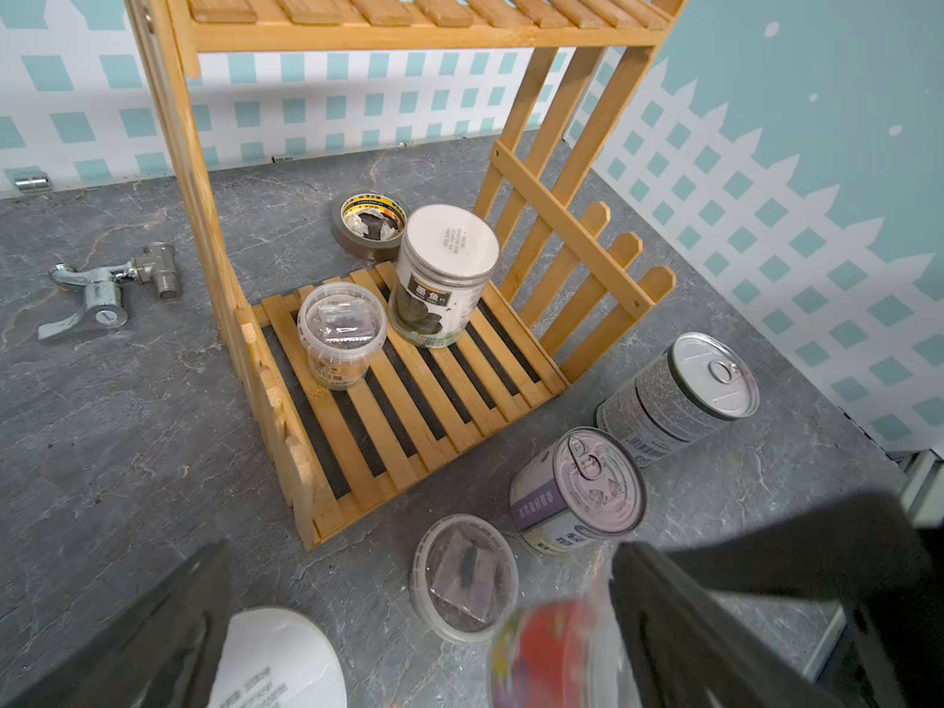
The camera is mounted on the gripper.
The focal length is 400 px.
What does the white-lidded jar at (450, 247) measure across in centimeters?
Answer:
Approximately 7.6 centimetres.
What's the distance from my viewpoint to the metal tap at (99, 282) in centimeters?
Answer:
Approximately 34.6 centimetres.
